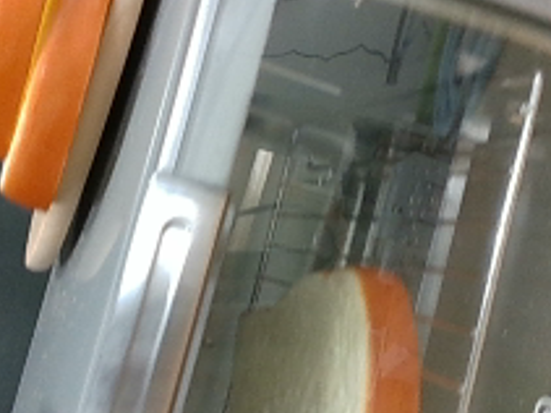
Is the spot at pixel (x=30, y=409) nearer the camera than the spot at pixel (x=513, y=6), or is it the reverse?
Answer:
Depth-wise, of the spot at pixel (x=30, y=409) and the spot at pixel (x=513, y=6), the nearer is the spot at pixel (x=513, y=6).
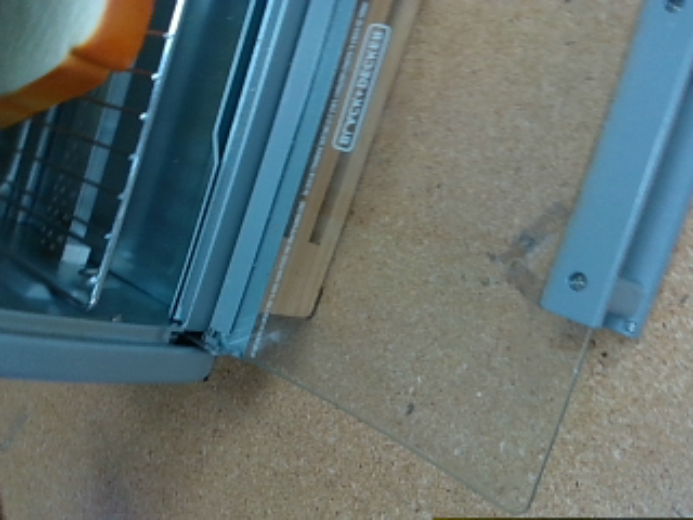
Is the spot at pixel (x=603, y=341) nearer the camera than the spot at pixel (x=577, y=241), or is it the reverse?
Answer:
Depth-wise, of the spot at pixel (x=603, y=341) and the spot at pixel (x=577, y=241), the nearer is the spot at pixel (x=577, y=241).
